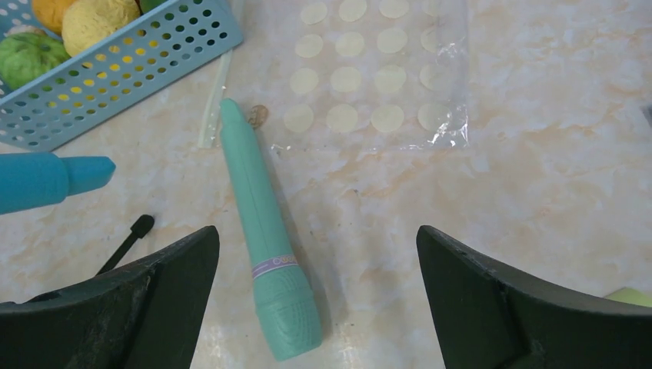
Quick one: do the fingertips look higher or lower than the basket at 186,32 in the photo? The fingertips are lower in the photo.
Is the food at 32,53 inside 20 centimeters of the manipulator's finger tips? no
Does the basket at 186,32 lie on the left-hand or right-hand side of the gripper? I'd say left.
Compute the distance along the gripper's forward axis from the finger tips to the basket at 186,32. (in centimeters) The basket at 186,32 is 23.9 centimeters ahead.
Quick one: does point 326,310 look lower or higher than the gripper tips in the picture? Point 326,310 is lower in the picture.
